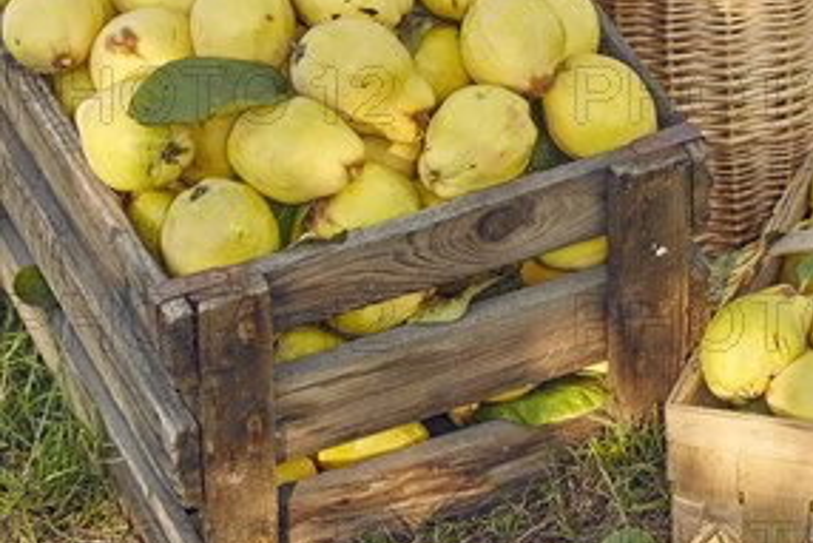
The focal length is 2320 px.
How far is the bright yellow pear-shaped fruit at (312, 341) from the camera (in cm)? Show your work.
Edges: (276, 357), (340, 338)
Real size ≈ 7.9 cm
Size in the image = √((340 − 276)² + (357 − 338)²) = 67 px
Depth = focal length × real size ÷ size in the image = 2320 × 7.9 ÷ 67 = 273.6 cm
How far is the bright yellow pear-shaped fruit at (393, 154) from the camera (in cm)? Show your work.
Edges: (361, 137), (418, 154)
Real size ≈ 7.0 cm
Size in the image = √((418 − 361)² + (154 − 137)²) = 59 px
Depth = focal length × real size ÷ size in the image = 2320 × 7.0 ÷ 59 = 275.3 cm
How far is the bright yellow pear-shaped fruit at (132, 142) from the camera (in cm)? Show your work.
Edges: (87, 97), (173, 187)
Real size ≈ 14.3 cm
Size in the image = √((173 − 87)² + (187 − 97)²) = 124 px
Depth = focal length × real size ÷ size in the image = 2320 × 14.3 ÷ 124 = 267.5 cm
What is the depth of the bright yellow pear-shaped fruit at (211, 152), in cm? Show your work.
Edges: (213, 117), (210, 178)
Real size ≈ 7.2 cm
Size in the image = √((213 − 210)² + (178 − 117)²) = 61 px
Depth = focal length × real size ÷ size in the image = 2320 × 7.2 ÷ 61 = 273.8 cm
